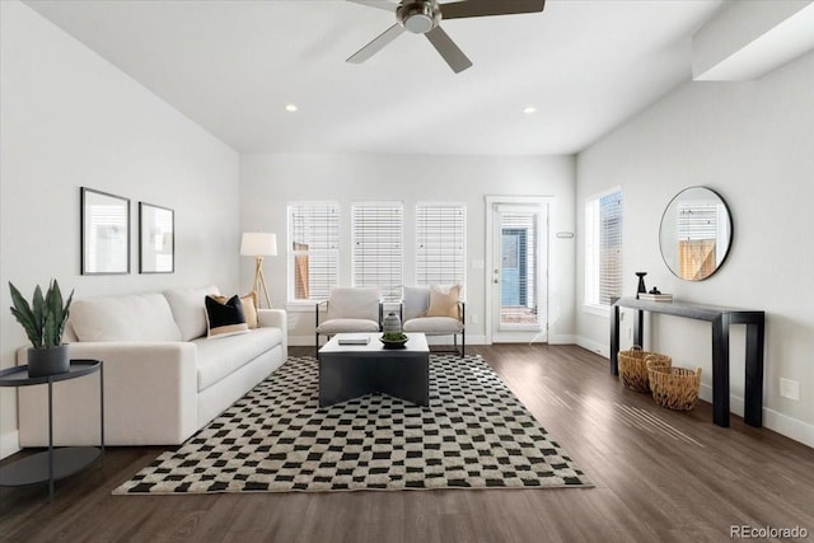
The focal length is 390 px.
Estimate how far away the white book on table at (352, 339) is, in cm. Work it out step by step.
Opposite edges: (337, 339), (370, 339)
Physical span ≈ 28.2 cm
Span in pixels = 370 − 337 = 33 px
Distance from the camera = focal length × physical span / span in pixels = 390 × 28.2 / 33 = 333.3 cm
